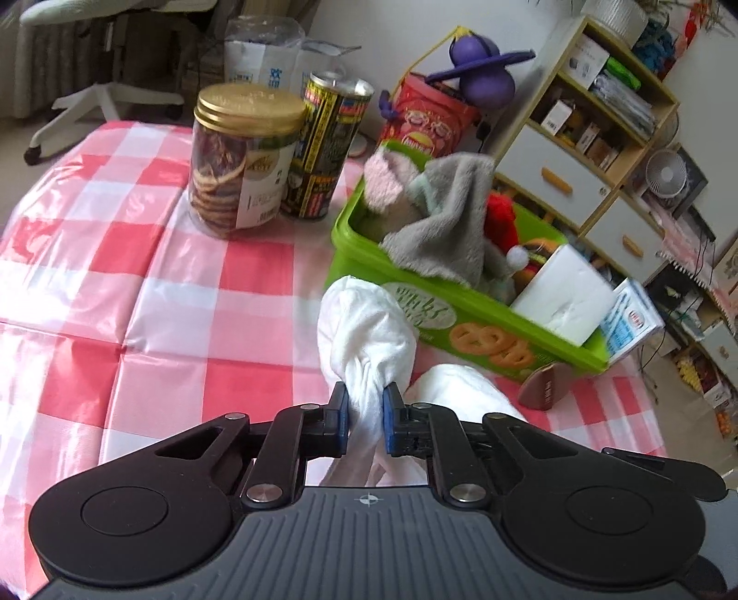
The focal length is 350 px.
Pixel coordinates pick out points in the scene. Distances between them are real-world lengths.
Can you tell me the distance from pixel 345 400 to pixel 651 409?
0.475m

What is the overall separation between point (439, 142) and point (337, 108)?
0.858m

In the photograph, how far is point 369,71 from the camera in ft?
3.386

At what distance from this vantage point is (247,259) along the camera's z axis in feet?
0.826

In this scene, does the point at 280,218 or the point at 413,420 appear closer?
the point at 413,420

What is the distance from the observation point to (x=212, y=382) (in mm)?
187

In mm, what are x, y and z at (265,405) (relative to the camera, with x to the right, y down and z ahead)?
(-60, 55, 191)

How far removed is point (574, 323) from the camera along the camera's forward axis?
9.93 inches

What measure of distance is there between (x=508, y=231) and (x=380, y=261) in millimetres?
122

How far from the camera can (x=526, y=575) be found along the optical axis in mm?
37

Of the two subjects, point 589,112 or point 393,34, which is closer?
point 589,112

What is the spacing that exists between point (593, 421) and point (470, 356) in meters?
0.170

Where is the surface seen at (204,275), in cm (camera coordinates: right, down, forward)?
(-11.8, -2.6, 22.8)

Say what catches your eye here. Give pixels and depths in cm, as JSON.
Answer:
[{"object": "tall tin", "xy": [328, 143], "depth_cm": 24.7}, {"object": "green bin", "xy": [466, 319], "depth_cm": 23.5}, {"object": "cookie jar", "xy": [245, 162], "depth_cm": 21.0}]

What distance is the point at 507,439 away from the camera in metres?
0.080

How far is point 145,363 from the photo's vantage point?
175mm

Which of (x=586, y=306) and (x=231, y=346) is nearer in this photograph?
(x=231, y=346)

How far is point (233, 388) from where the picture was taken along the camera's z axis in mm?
189
